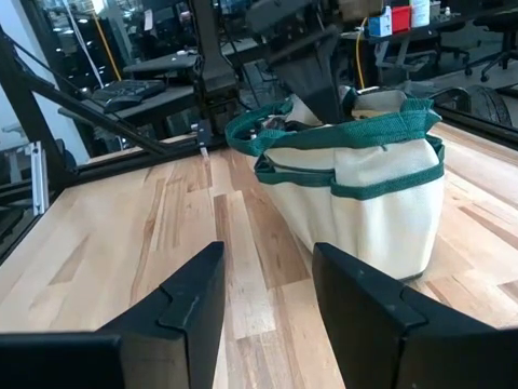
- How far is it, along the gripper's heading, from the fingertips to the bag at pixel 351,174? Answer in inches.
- around 5 inches
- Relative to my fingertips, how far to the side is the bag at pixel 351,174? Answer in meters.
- right by 0.06 meters
